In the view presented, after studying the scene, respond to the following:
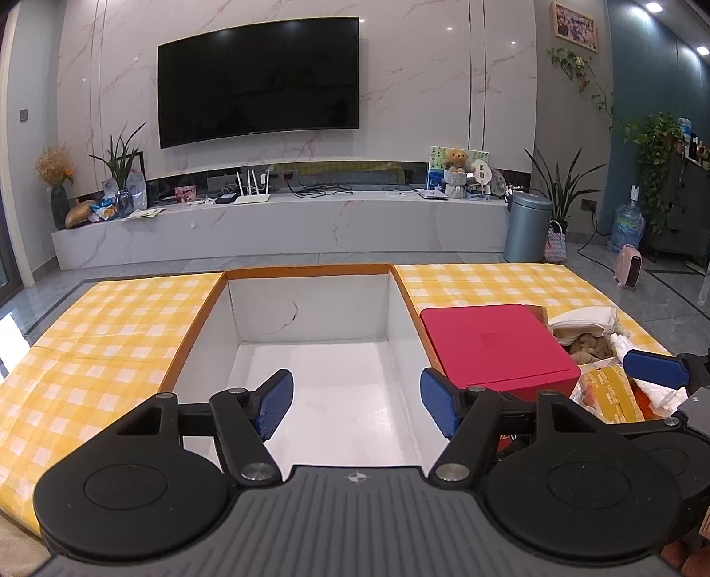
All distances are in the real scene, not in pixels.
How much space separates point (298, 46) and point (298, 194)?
870 millimetres

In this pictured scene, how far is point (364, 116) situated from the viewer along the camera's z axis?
170.2 centimetres

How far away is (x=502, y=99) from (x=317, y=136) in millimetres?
1172

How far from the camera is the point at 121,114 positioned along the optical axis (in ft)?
4.985

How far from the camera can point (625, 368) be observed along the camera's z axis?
0.542 ft

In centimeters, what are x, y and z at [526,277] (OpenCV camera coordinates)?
(35.7, -4.2, 63.8)

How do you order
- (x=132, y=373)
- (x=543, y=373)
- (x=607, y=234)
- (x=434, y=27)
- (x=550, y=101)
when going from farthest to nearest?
(x=607, y=234) > (x=550, y=101) > (x=434, y=27) > (x=132, y=373) > (x=543, y=373)

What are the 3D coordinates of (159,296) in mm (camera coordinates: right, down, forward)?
(-385, -2, 569)

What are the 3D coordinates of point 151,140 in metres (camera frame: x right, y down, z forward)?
(-1.305, -0.997, 1.643)

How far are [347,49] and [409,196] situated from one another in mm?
917

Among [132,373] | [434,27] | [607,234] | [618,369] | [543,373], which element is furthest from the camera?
[607,234]

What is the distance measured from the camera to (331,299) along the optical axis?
0.419 m

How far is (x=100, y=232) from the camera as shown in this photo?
5.412ft

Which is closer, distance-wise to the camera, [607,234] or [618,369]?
[618,369]

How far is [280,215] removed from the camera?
1.711 metres

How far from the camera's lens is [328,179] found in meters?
1.885

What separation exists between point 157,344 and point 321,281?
0.897 ft

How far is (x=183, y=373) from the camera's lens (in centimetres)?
25.0

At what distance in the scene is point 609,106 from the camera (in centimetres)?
161.7

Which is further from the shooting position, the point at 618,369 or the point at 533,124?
the point at 533,124

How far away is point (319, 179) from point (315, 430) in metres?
1.781

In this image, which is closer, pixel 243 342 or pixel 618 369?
pixel 618 369

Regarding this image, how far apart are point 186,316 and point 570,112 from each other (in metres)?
2.496
